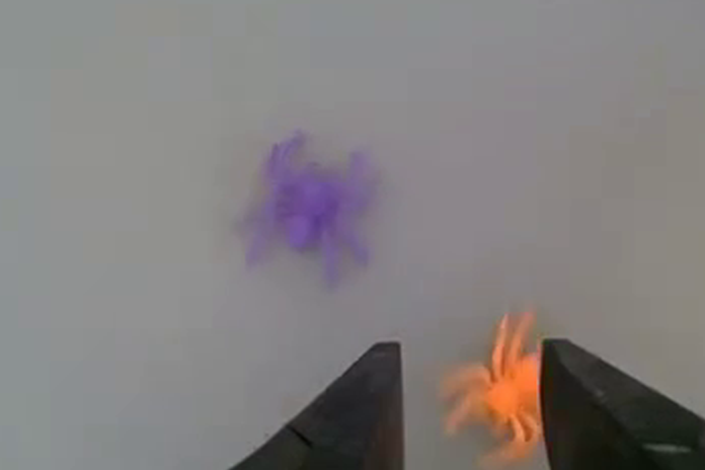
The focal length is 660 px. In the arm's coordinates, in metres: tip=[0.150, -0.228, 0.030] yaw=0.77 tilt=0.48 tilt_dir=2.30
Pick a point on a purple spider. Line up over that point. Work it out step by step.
Purple spider: pixel (310, 209)
Going straight down, the gripper lands at: (449, 377)
Error right in the picture ~ -0.032 m
Error up in the picture ~ 0.038 m
Picture right, in the arm's axes = (cos(yaw), sin(yaw)) = (cos(0.77), sin(0.77)) = (0.718, 0.696)
Picture up, in the arm's axes = (-sin(yaw), cos(yaw)) = (-0.696, 0.718)
Move = error right * picture right + error up * picture up = -0.032 * (0.718, 0.696) + 0.038 * (-0.696, 0.718) = (-0.049, 0.005) m
New position = tip + move = (0.150, -0.228) + (-0.049, 0.005) = (0.101, -0.223) m
Distance to move = sqrt((-0.049)**2 + 0.005**2) = 0.049 m
Already lined up (within 0.02 m)? 0.049 >= 0.02, so no
